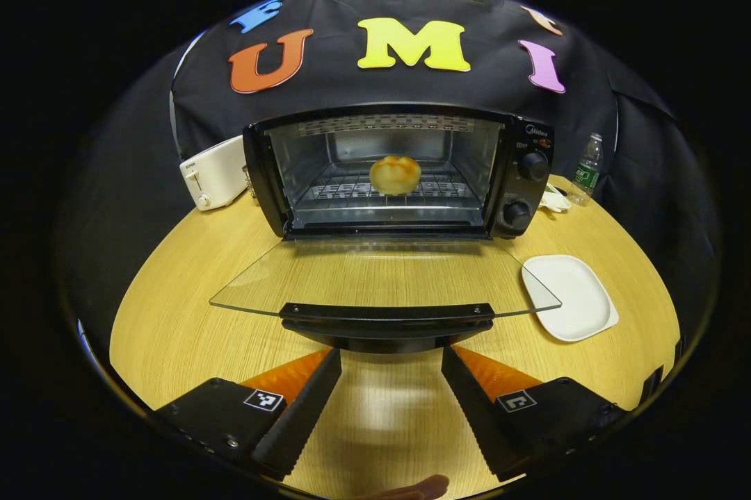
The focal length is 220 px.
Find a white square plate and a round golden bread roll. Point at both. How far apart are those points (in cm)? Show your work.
White square plate: pixel (569, 296), depth ≈ 19.5 cm
Round golden bread roll: pixel (395, 174), depth ≈ 24.7 cm
Offset across the image ≈ 25.8 cm
Depth offset = 24.7 - 19.5 = 5.2 cm
Total distance = √(offset across the image² + depth offset²) = √(25.8² + 5.2²) = 26.3 cm
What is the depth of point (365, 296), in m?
0.218
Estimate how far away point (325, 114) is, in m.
0.148
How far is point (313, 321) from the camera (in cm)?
12.1
